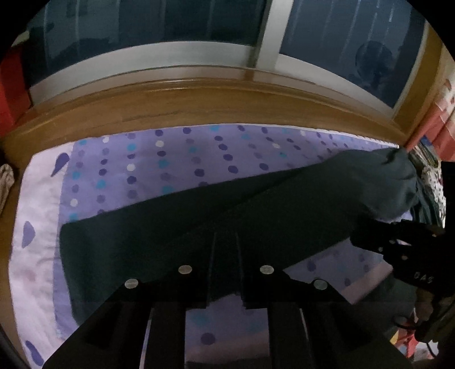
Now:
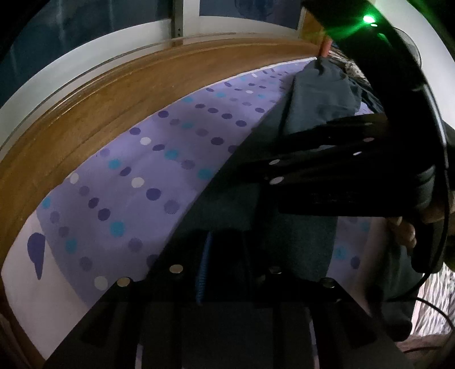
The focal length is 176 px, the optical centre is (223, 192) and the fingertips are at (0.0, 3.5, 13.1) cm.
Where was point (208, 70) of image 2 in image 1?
[249, 110]
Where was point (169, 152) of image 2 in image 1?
[163, 160]
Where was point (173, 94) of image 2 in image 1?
[206, 118]
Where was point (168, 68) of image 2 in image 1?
[209, 95]
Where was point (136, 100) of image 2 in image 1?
[171, 111]
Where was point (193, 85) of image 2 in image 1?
[229, 118]
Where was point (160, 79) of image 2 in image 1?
[198, 102]
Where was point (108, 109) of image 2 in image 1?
[148, 108]
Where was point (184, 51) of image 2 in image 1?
[237, 85]
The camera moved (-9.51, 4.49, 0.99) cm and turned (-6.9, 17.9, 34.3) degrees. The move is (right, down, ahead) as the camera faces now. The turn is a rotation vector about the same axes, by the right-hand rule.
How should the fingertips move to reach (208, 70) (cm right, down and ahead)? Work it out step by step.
In image 1: (249, 110)
Lens distortion: large, but it mostly cancels out here
Without the rotation = (249, 110) rotated by (6.9, -17.9, -34.3) degrees = (133, 95)
Shift in x = 133 - 208 = -75 px
Pixels from centre = 133 - 223 = -90 px
Depth = (focal length · move right - pixels from centre · move ahead) / shift = (176 · (-9.51) - (-90) · 0.99) / (-75) = (-1673.76 - (-89.1)) / (-75) = -1584.66 / (-75) = 21.1 cm
Right of the camera ≈ -2.3 cm
Down from the camera ≈ -17.8 cm
From the fingertips = (right, down, depth) - fingertips = (-2.3, -17.8, 21.1) - (0.0, 3.5, 13.1) = (-2.3, -21.3, 8.0) cm
Would the fingertips close on that exact spot? no
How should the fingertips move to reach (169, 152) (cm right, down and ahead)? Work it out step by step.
In image 1: (163, 160)
Lens distortion: small
Without the rotation = (163, 160) rotated by (6.9, -17.9, -34.3) degrees = (76, 197)
Shift in x = 76 - 169 = -93 px
Pixels from centre = 76 - 223 = -147 px
Depth = (focal length · move right - pixels from centre · move ahead) / shift = (176 · (-9.51) - (-147) · 0.99) / (-93) = (-1673.76 - (-145.53)) / (-93) = -1528.23 / (-93) = 16.4 cm
Right of the camera ≈ -5.4 cm
Down from the camera ≈ -3.9 cm
From the fingertips = (right, down, depth) - fingertips = (-5.4, -3.9, 16.4) - (0.0, 3.5, 13.1) = (-5.4, -7.4, 3.3) cm
Would the fingertips close on that exact spot? no
